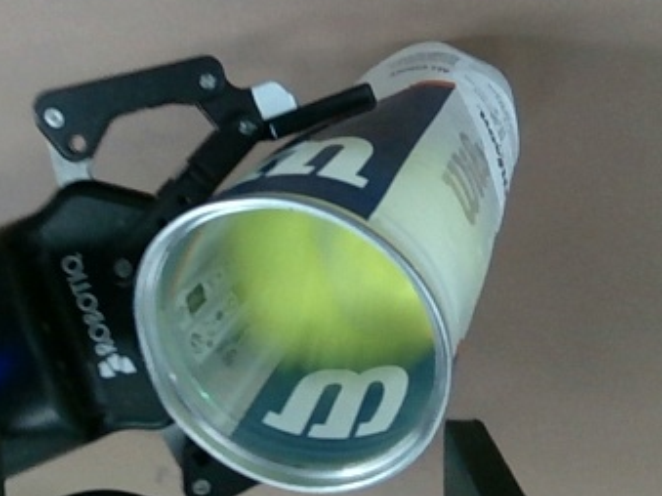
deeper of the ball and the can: the ball
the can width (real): 8.1 cm
